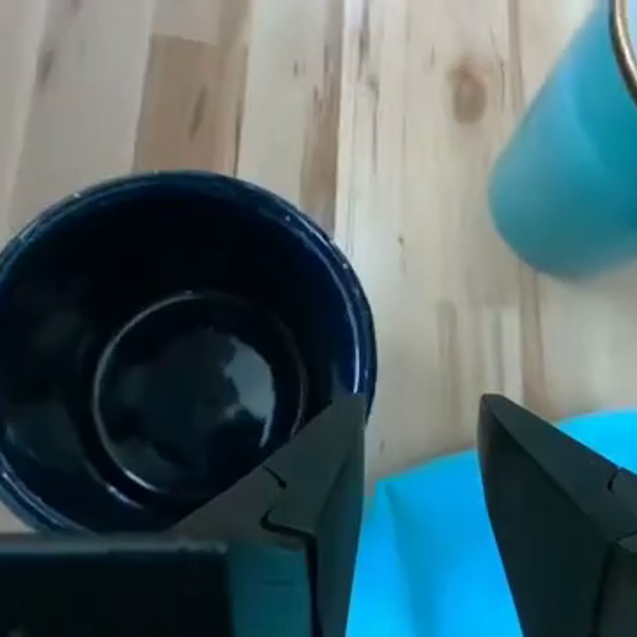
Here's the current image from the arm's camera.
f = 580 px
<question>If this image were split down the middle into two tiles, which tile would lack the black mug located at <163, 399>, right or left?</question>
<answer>Right</answer>
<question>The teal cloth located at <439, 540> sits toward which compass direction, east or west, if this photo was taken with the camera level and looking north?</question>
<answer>East</answer>
